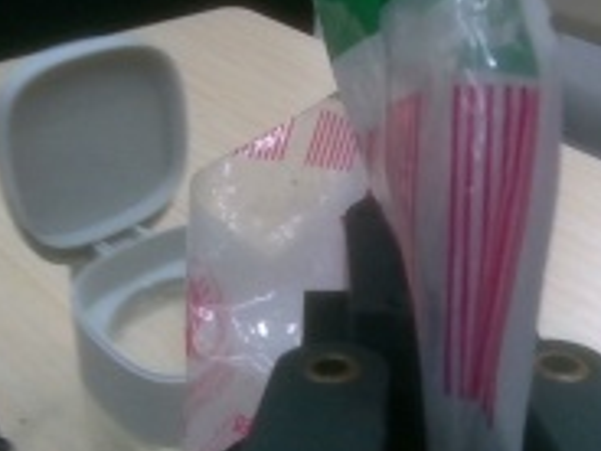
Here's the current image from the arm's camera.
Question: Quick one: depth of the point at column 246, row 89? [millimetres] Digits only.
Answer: 635

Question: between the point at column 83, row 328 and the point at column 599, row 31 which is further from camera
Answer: point at column 599, row 31

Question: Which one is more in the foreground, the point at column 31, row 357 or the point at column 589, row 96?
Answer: point at column 31, row 357

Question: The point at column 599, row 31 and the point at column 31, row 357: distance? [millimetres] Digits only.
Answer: 1724

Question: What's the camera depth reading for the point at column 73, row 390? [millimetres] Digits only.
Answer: 356

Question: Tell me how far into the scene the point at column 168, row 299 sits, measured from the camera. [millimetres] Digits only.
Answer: 296

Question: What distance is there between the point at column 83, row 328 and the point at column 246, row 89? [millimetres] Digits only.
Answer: 418

